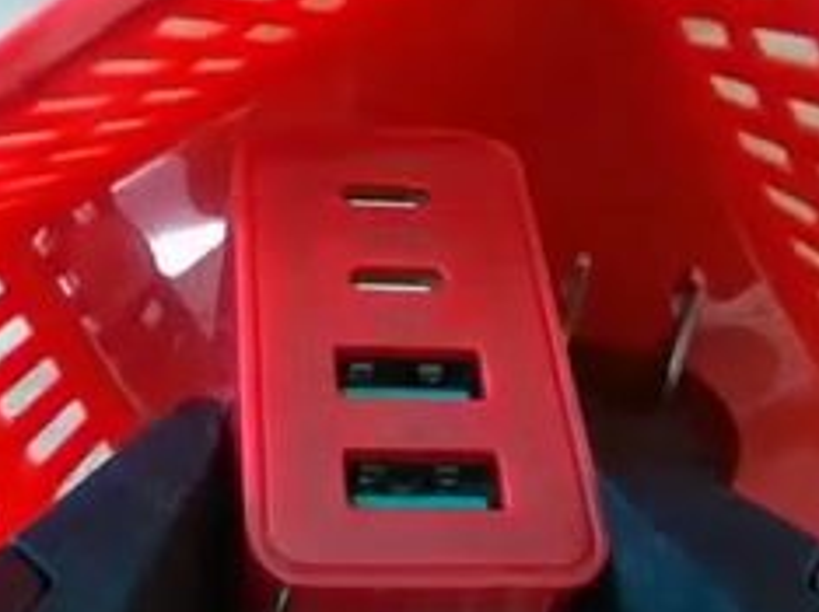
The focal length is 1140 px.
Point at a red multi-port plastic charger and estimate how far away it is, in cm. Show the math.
Position in the image: (411, 368)
Opposite edges: (242, 449), (588, 460)
Apparent size = sqrt((588 - 242)^2 + (460 - 449)^2) = 346 px
Physical size ≈ 2.7 cm
Depth = focal length * physical size / apparent size = 1140 * 2.7 / 346 = 8.9 cm
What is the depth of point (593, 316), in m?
0.145
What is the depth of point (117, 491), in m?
0.084
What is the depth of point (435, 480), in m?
0.085
